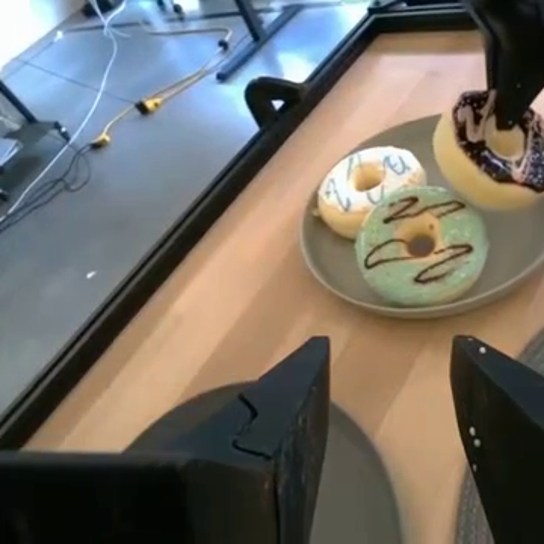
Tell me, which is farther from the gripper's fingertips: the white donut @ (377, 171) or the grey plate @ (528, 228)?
The white donut
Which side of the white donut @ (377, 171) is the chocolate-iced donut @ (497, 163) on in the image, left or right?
Right
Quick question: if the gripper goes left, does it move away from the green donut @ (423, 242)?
Yes
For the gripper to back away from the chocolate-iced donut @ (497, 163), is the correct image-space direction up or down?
Down
